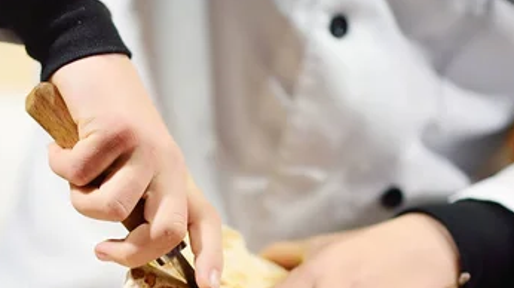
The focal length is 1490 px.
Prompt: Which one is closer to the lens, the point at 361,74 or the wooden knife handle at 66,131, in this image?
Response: The wooden knife handle at 66,131.

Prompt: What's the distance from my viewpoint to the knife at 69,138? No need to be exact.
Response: Around 927 mm.

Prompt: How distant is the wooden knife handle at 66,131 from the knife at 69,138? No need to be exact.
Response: Looks like 5 mm.

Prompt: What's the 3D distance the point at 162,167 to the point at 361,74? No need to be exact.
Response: Roughly 296 mm in a straight line.

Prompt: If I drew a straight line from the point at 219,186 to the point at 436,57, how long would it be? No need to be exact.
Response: 201 mm or so.

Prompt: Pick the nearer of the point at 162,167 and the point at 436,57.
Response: The nearer one is the point at 162,167.

